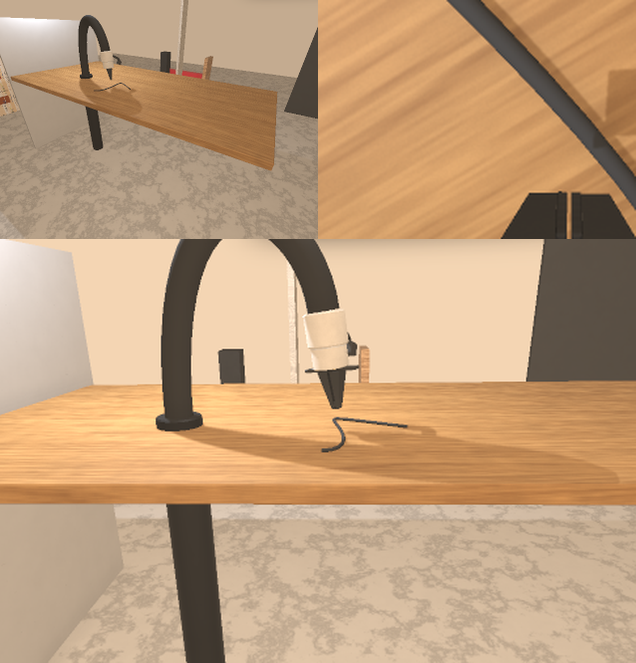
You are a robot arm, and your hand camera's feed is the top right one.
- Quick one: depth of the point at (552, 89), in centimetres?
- 13.2 centimetres
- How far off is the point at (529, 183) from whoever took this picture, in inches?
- 6.0 inches
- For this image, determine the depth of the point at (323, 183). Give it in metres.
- 0.155 metres
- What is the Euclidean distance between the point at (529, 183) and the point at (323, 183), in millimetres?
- 60 millimetres
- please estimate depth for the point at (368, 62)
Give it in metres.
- 0.139 metres
